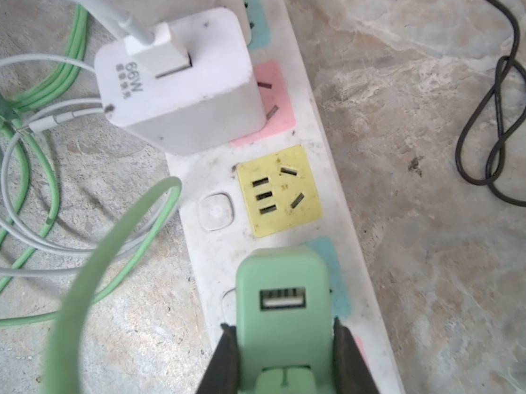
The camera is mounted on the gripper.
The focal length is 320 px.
### If y increases upward from the bottom of the image, is the y of the white power strip near (206, 176) minus the y of the small white charger near (187, 82) negative or positive?
[a] negative [b] positive
[a] negative

### Reading the picture as a north-up map, is the yellow socket near (279, 190) further north than the small white charger near (187, 82)?
[a] yes [b] no
[b] no

### In a horizontally flipped copy of this photo, is the yellow socket near (279, 190) to the left or right of the small white charger near (187, 82)?
[a] right [b] left
[b] left

### Which direction should the small white charger near (187, 82) be pushed, away from the camera or toward the camera, so it ends up the same distance from the lens as the yellow socket near (279, 190)?
[a] toward the camera [b] away from the camera
[b] away from the camera

### A person stands opposite the camera, facing it. Is 'reach left from the small white charger near (187, 82)' the right advice for getting the yellow socket near (279, 190)?
[a] no [b] yes
[b] yes

